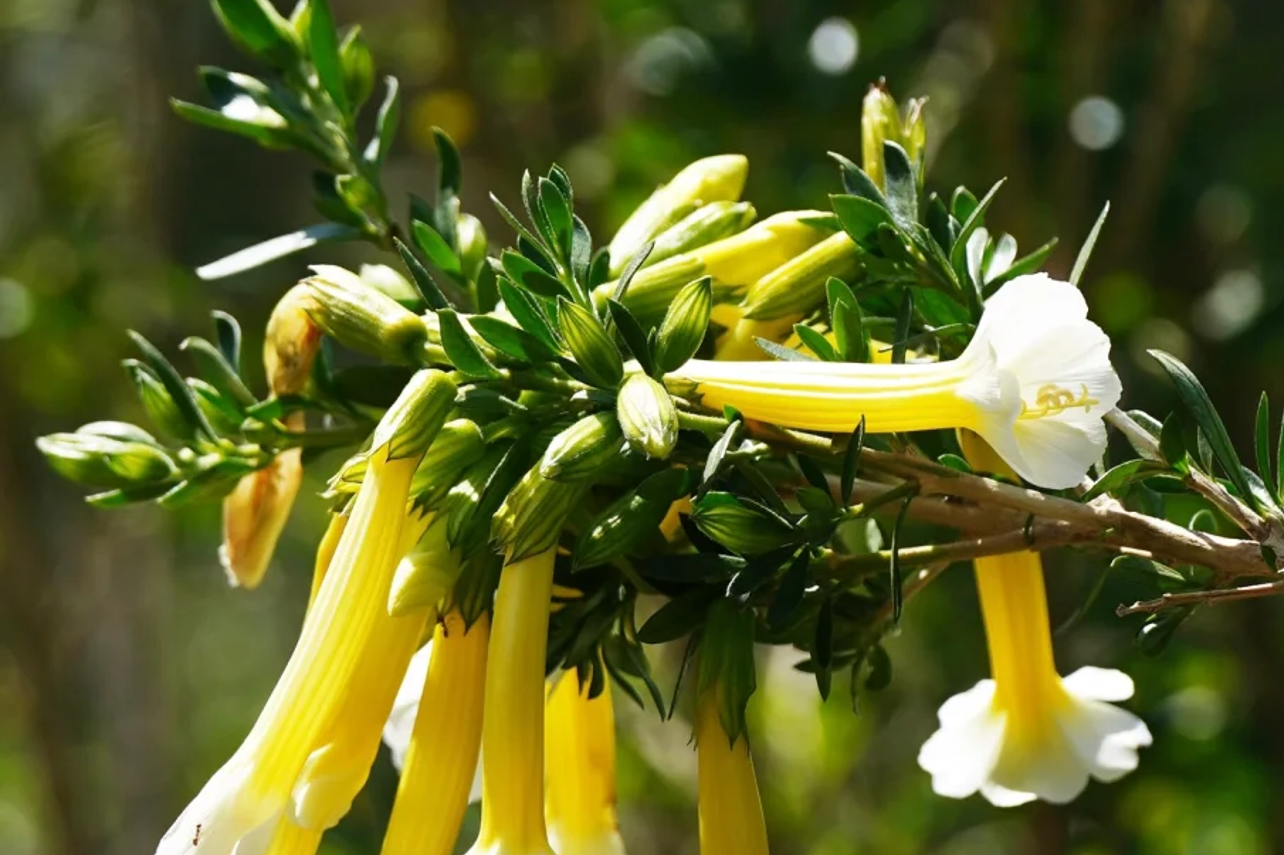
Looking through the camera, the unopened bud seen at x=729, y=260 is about 43.5 cm away.
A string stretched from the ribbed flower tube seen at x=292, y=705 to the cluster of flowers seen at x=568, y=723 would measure 4.9 cm.
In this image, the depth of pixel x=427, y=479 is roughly 41.8 cm.
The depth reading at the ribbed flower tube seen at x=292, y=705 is 44.4 cm.
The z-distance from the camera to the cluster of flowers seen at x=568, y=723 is 47.7 cm.
